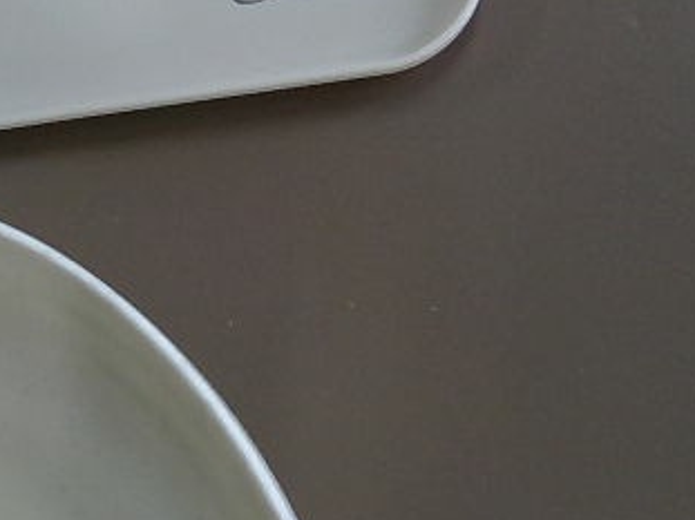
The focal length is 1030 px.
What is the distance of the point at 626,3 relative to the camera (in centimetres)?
33.2

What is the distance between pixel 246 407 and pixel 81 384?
0.581ft

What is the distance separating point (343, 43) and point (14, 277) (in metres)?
0.204

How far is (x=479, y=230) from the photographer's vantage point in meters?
0.334

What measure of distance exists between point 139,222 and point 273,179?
2.03 inches

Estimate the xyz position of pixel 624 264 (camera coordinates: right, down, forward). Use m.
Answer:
(0.082, 0.001, 0.322)

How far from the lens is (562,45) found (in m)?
0.335

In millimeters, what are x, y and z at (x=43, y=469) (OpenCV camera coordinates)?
(-53, 37, 177)

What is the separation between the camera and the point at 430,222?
338 millimetres

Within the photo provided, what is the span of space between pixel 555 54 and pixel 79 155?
0.554ft

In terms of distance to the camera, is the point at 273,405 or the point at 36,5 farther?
the point at 36,5

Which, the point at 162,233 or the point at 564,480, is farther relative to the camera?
the point at 162,233

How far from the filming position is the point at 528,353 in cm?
32.5

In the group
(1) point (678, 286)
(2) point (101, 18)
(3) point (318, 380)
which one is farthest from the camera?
(2) point (101, 18)

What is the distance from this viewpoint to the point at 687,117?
1.061 feet

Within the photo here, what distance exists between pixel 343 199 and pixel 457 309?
52 millimetres

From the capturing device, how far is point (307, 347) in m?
0.342

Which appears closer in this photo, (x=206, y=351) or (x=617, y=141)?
(x=617, y=141)

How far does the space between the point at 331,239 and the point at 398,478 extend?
0.080 meters

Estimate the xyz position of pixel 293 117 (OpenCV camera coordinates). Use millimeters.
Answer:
(-18, -49, 353)

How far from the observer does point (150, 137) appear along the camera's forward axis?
1.199 ft

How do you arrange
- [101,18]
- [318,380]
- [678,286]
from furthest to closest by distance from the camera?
[101,18], [318,380], [678,286]

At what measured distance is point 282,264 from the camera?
0.348 m
